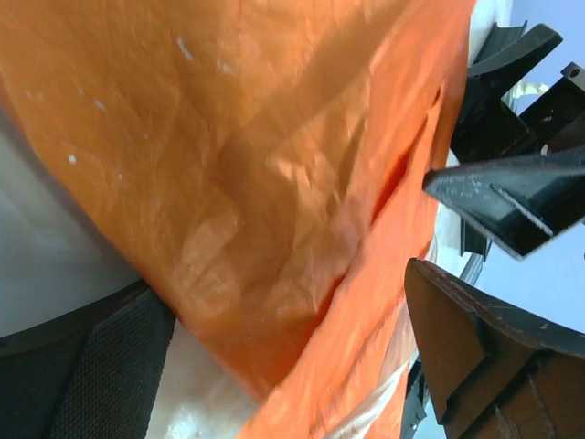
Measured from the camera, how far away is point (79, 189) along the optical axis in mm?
107

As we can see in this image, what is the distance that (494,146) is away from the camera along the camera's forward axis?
10.90 inches

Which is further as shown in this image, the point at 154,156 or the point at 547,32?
the point at 547,32

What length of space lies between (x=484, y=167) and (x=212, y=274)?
0.155 metres

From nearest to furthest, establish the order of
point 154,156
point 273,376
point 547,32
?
point 154,156
point 273,376
point 547,32

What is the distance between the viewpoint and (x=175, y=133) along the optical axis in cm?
12.5

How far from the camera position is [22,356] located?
0.064 meters

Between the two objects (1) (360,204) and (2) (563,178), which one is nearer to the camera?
(1) (360,204)

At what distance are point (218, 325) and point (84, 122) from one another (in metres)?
0.080

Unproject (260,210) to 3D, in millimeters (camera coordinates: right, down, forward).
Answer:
(-12, -3, 145)

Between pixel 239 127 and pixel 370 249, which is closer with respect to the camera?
pixel 239 127

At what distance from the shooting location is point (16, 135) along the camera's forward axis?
0.101 meters

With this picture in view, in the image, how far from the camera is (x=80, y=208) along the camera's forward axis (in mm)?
119

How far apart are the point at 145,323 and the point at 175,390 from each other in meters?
0.073

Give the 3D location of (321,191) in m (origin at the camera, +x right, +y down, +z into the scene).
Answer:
(0.012, -0.011, 0.160)

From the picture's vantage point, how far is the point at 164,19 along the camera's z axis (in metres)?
0.115

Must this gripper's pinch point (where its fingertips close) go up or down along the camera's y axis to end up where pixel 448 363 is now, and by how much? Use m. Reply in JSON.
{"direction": "down", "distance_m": 0.021}

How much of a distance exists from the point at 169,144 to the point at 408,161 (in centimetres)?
12.6

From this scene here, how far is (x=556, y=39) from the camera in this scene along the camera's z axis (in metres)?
0.258

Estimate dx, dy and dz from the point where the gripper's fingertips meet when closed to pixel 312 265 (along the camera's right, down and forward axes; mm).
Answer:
(7, -1, 11)

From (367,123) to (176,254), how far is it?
0.098 metres

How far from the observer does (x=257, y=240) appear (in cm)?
14.7

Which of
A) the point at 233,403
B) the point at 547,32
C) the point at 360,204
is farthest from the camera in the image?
the point at 547,32

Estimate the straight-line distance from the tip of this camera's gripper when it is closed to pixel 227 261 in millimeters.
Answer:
26

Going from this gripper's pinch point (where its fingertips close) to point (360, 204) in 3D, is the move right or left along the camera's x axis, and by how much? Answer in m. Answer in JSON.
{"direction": "right", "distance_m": 0.029}

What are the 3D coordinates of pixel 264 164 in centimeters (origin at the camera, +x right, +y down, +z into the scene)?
(-1.0, -2.0, 14.4)

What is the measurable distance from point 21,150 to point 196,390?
12.6 centimetres
